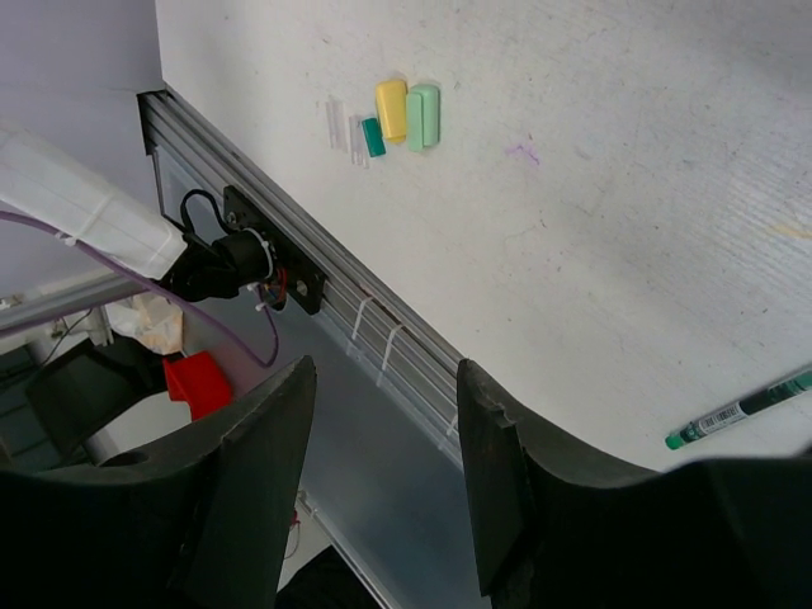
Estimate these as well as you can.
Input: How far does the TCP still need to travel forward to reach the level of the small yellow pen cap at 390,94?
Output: Around 10.8 in to go.
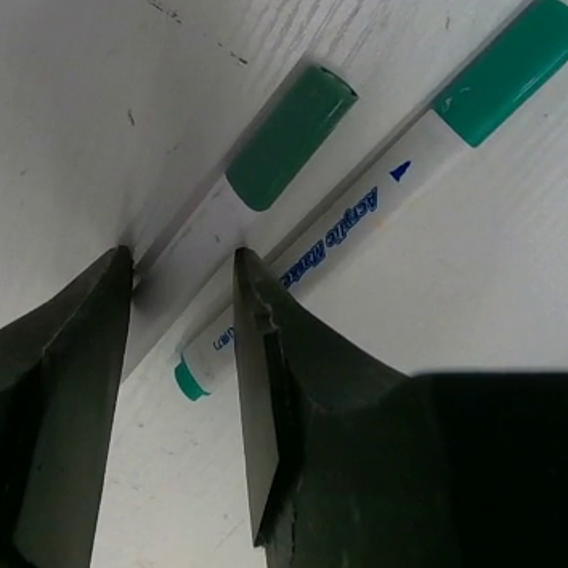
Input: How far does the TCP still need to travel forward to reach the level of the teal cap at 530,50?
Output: Around 0.8 in to go.
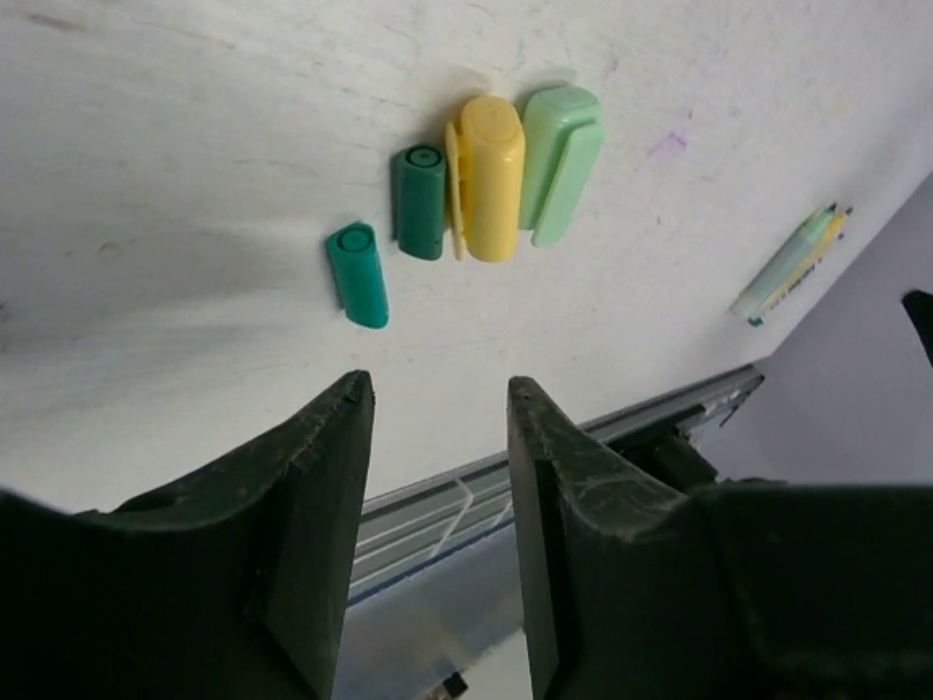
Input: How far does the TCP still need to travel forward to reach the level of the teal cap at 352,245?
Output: Around 1.3 in to go.
